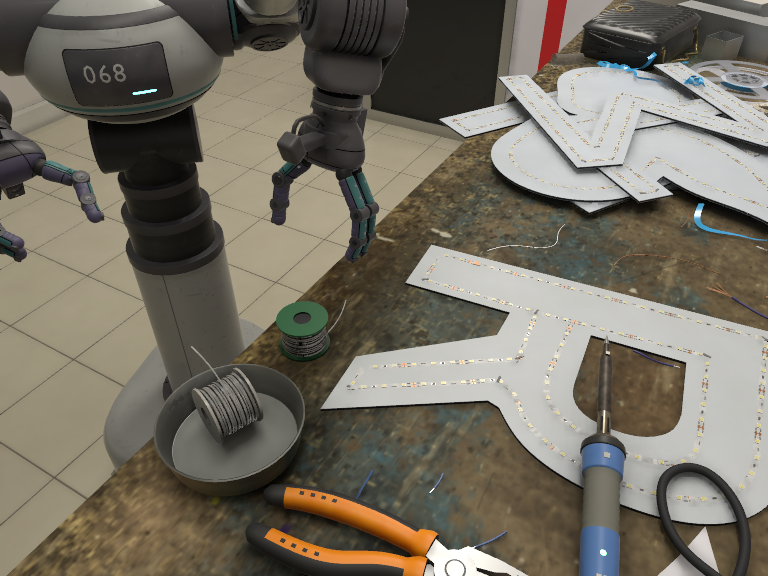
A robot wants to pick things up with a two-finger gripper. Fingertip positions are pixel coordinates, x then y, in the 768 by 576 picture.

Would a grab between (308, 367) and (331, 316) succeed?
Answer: Yes

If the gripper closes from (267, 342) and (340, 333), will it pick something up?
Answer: Yes

